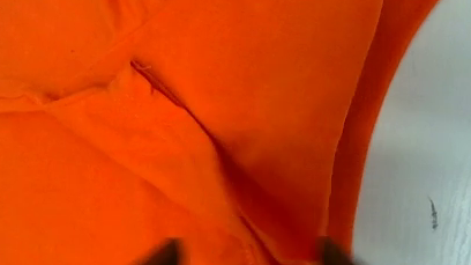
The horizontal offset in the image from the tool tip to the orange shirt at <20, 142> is 13.8 centimetres left.
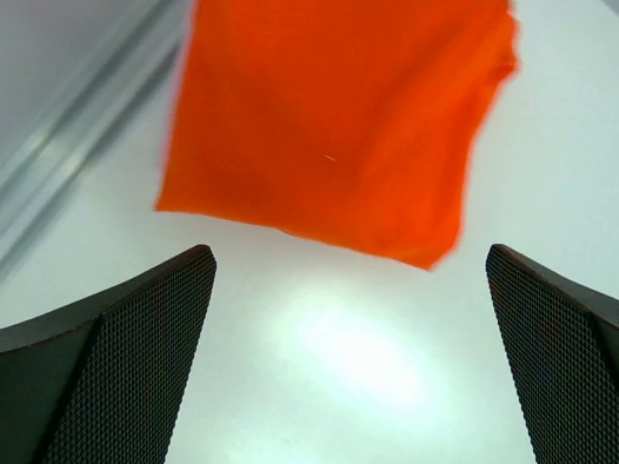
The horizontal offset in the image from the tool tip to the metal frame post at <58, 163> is 19.9 centimetres left.
